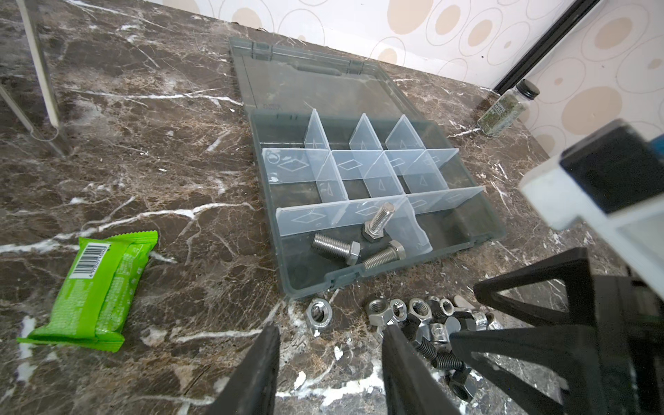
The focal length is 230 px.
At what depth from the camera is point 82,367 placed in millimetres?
159

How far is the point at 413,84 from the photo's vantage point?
0.54 meters

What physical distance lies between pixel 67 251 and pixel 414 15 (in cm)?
68.7

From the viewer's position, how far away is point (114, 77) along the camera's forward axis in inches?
11.13

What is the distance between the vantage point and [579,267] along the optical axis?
0.519ft

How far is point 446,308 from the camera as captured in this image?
26.2cm

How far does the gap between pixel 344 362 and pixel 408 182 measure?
242mm

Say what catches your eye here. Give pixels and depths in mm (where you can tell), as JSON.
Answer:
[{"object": "green snack wrapper", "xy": [97, 284], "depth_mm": 165}, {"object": "grey organizer box", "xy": [323, 284]}]

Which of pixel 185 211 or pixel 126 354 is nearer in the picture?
pixel 126 354

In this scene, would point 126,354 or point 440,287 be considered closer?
point 126,354

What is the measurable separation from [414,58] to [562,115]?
42.4 cm

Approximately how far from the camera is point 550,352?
115 mm

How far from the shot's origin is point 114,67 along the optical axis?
0.949 ft

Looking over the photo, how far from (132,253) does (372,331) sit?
0.22 meters

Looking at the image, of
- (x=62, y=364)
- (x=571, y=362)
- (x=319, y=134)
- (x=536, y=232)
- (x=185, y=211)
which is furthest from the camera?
(x=536, y=232)

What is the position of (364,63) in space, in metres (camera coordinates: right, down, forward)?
(0.073, -0.279, 0.485)

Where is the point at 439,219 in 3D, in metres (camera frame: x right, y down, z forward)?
(0.161, 0.018, 0.342)

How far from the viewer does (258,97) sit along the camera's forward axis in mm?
347
